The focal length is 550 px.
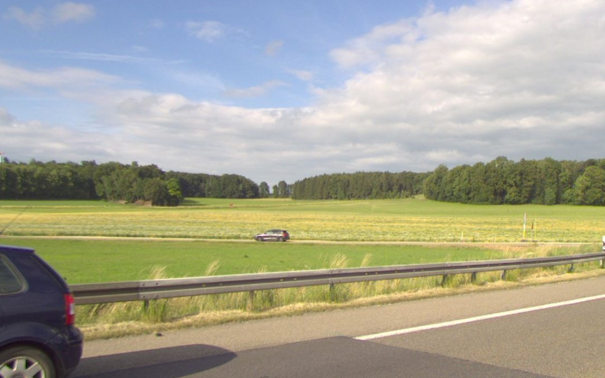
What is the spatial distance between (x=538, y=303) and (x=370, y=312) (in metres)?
4.07

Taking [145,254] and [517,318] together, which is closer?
[517,318]

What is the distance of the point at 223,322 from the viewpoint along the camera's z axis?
9310 millimetres

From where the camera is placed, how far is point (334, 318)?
9531mm

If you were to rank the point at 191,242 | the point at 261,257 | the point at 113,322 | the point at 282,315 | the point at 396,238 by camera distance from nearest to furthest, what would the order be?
the point at 113,322
the point at 282,315
the point at 261,257
the point at 191,242
the point at 396,238

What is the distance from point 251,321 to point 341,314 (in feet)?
5.62

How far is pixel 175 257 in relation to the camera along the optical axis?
1833 inches

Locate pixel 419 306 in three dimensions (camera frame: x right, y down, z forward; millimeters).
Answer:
(2373, 2284, 10785)

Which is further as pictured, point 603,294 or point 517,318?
point 603,294

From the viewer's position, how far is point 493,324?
28.6ft

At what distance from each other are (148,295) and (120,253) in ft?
152

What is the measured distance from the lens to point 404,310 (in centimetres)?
1032

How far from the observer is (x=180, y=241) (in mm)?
68098

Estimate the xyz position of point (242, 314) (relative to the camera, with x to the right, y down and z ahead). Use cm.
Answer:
(-104, 212, 969)

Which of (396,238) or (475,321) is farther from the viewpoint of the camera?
(396,238)

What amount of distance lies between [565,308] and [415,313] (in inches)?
126

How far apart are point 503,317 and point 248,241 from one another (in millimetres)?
57849

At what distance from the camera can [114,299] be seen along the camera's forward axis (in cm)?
869

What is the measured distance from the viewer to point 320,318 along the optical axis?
374 inches

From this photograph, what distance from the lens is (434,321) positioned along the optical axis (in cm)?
928

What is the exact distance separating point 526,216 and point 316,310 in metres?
61.7

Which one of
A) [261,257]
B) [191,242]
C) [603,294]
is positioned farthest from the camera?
[191,242]

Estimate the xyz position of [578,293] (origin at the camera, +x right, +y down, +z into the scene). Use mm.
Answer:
(6917, 2490, 13072)
